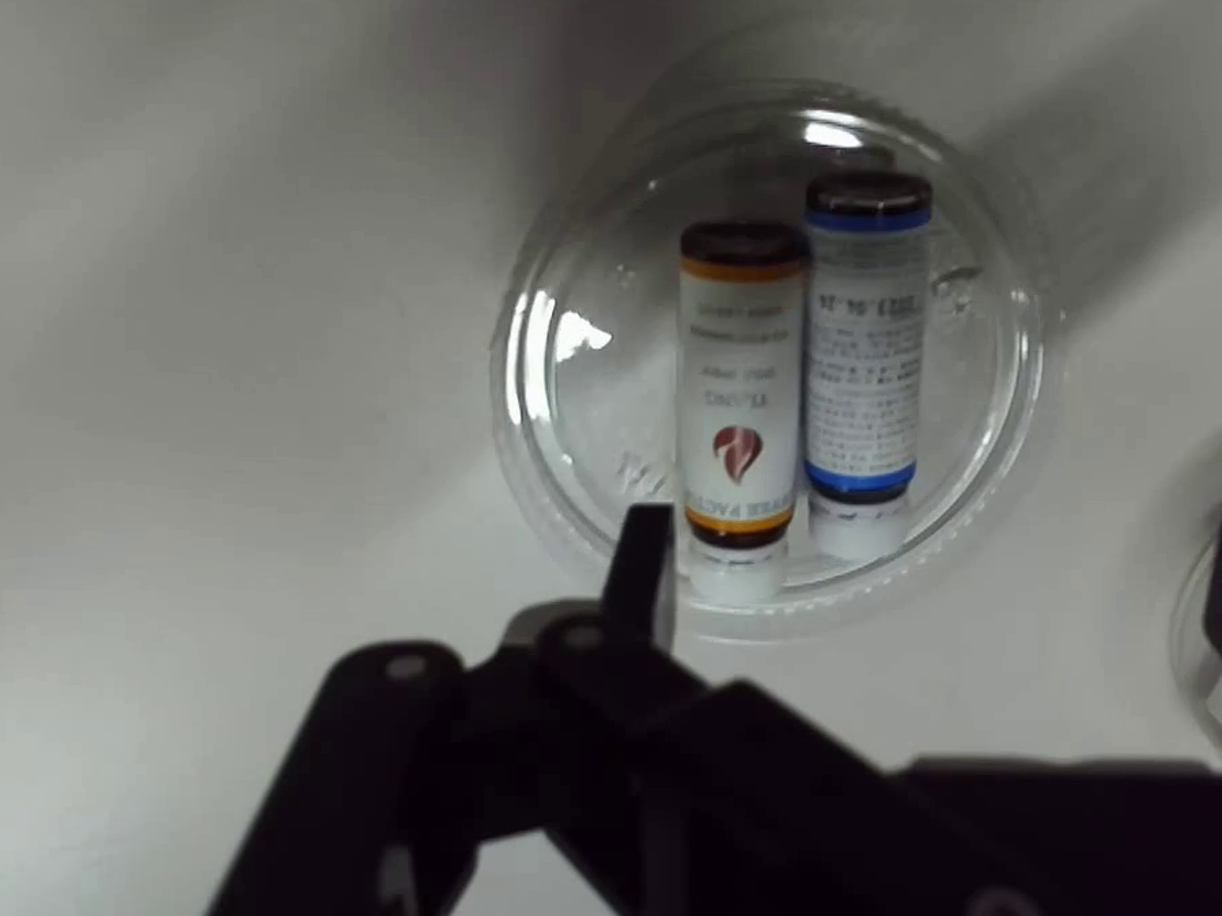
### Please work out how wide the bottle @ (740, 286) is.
2.4 cm.

